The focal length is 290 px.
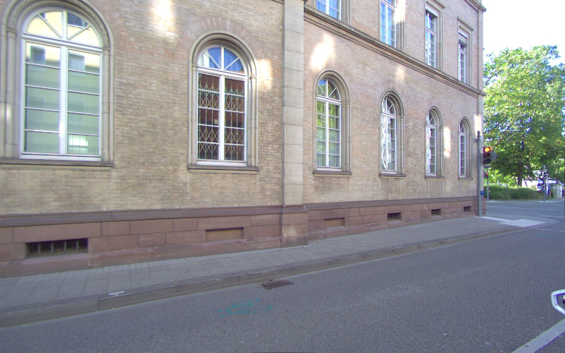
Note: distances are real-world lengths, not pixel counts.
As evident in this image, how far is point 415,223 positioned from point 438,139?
4.10 m

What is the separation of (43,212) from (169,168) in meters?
2.10

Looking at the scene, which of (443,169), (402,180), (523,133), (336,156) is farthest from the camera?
(523,133)

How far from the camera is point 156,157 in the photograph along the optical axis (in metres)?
5.66

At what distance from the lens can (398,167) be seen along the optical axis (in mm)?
10560

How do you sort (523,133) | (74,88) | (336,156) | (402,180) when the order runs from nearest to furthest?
(74,88), (336,156), (402,180), (523,133)

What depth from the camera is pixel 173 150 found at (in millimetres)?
5789

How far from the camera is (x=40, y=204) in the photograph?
15.8 feet

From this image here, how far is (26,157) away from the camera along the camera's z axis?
4.68 metres

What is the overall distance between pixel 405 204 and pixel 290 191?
18.3 feet

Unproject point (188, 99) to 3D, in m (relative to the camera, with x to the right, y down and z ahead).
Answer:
(-1.99, -1.58, 6.02)

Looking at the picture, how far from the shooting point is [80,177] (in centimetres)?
508

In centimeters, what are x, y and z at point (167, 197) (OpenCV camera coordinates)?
(-233, 36, 578)

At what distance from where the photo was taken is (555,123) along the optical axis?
92.6 feet

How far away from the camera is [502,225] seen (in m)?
10.4

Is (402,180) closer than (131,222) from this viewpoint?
No

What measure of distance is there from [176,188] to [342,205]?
15.6 feet

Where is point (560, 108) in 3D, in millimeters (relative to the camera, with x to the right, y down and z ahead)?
(29253, -7118, 30692)

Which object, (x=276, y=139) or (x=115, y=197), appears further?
(x=276, y=139)

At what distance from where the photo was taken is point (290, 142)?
277 inches

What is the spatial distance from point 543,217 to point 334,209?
39.1ft

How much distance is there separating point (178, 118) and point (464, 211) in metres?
13.4
